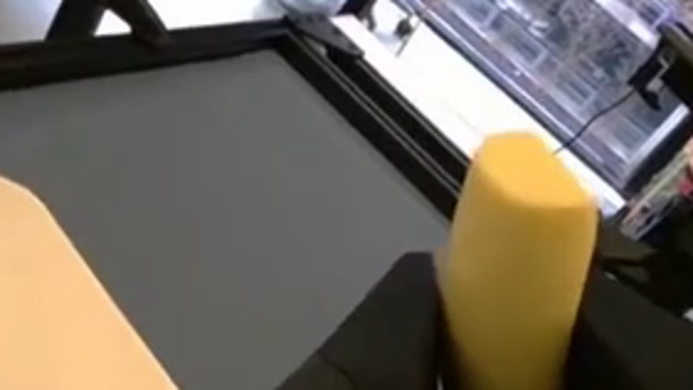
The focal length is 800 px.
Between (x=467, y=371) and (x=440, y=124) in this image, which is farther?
(x=440, y=124)

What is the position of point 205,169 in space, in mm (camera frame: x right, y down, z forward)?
(-88, -17, 516)

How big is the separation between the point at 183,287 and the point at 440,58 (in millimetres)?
2861

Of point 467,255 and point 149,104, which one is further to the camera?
point 149,104

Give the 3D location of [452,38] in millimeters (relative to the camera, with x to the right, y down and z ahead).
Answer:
(470, -690, 3453)

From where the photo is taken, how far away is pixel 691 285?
1.807ft

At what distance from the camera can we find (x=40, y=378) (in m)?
0.315

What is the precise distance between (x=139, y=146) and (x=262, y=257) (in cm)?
10.1

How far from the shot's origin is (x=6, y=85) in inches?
18.20

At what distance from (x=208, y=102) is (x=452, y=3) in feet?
10.025

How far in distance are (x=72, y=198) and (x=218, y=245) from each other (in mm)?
84

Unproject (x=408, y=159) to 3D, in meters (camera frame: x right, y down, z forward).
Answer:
(0.051, -0.030, 0.649)

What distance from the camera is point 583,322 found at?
8.3 centimetres

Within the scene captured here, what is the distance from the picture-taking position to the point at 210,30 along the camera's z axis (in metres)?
0.608

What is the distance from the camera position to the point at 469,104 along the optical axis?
303.0cm

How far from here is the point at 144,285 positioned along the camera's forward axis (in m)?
0.420

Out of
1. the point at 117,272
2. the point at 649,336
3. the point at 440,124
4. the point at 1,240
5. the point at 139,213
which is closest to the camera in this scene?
the point at 649,336

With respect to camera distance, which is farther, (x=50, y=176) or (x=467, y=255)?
(x=50, y=176)

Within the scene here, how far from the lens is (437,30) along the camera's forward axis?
135.93 inches

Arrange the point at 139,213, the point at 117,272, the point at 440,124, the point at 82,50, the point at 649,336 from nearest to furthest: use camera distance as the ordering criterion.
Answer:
the point at 649,336
the point at 117,272
the point at 139,213
the point at 82,50
the point at 440,124

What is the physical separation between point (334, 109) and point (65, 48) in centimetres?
22.7

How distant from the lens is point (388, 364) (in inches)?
2.89

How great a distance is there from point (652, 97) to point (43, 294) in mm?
994
